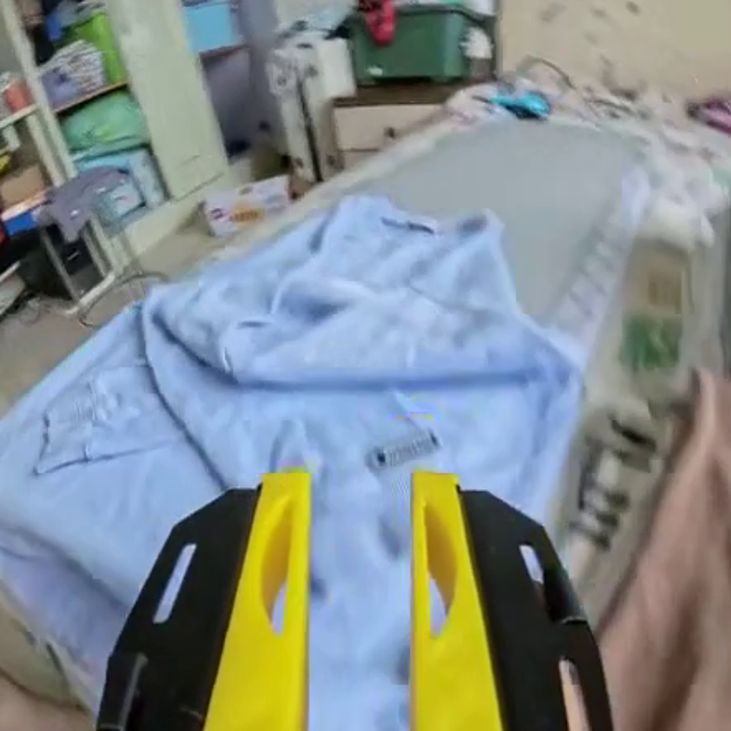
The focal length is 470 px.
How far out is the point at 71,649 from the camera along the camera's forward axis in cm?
24.6

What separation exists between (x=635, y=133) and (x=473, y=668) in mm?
1447

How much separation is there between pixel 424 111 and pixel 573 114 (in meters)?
0.503

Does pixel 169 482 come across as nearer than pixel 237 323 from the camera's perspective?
Yes

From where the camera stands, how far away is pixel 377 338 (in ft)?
1.412

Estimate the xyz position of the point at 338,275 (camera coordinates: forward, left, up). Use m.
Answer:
(0.559, 0.032, 0.107)

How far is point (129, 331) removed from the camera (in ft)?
1.818

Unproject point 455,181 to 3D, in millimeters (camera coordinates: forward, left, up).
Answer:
(814, -156, 331)

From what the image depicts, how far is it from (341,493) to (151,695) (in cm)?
25.7

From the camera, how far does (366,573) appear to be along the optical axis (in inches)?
10.20

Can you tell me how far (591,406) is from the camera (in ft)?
1.202

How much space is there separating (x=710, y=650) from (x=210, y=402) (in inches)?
16.05

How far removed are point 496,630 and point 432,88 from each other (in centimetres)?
193.1

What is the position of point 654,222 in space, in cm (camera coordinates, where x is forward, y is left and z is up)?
(63.3, -42.7, 23.7)

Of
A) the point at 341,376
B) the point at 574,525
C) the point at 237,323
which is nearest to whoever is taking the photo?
the point at 574,525

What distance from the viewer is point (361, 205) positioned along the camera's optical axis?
70.5 centimetres

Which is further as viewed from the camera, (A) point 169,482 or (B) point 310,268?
(B) point 310,268

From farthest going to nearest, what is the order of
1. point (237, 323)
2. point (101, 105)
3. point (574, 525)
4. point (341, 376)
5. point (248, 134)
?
point (248, 134) → point (101, 105) → point (237, 323) → point (341, 376) → point (574, 525)

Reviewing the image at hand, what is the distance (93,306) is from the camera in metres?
1.740

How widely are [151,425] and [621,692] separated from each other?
0.405m

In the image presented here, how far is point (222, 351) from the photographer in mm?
441

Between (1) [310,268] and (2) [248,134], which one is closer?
(1) [310,268]

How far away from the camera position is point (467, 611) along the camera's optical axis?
2.84 inches
